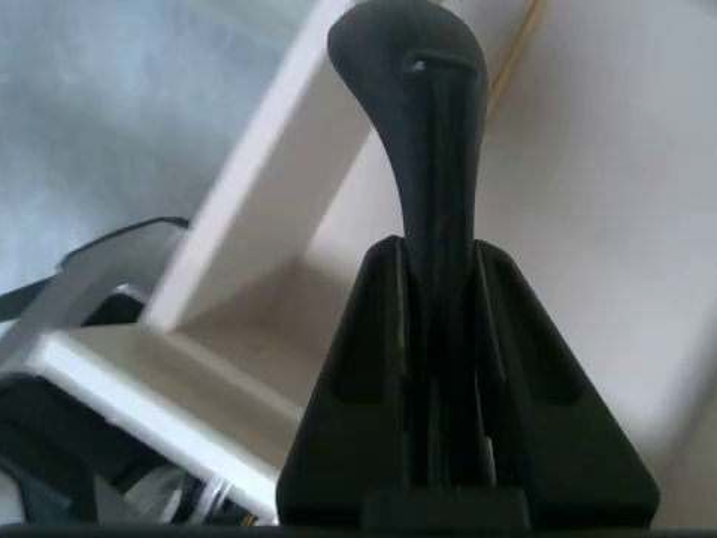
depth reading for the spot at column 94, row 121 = 33 in
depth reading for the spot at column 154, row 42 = 32 in
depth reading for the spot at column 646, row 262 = 14 in
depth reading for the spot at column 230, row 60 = 31 in
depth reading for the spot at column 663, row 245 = 14 in
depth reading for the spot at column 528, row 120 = 15 in
